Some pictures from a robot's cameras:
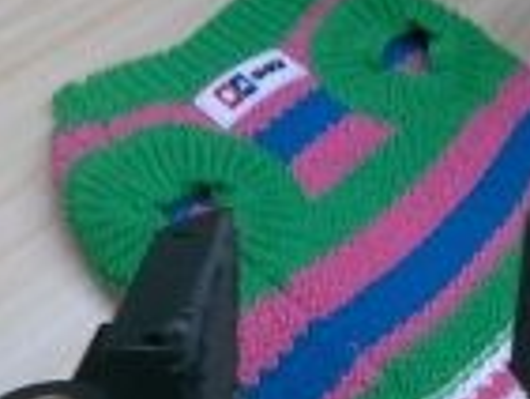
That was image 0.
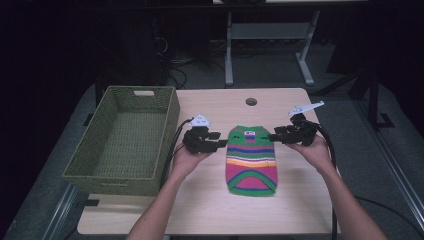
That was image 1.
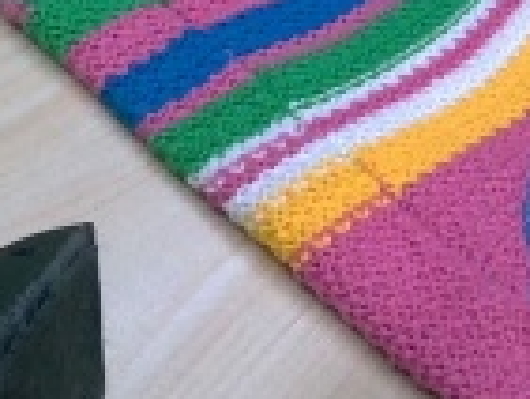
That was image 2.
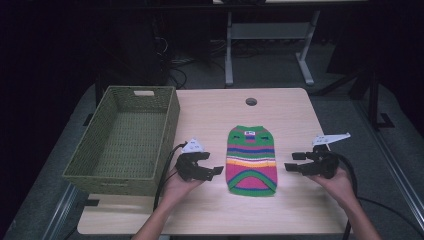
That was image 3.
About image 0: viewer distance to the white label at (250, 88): 9.9 in.
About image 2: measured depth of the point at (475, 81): 8.6 in.
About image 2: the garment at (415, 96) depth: 8.2 in.
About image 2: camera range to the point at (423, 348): 6.4 in.
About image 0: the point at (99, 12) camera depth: 11.1 in.
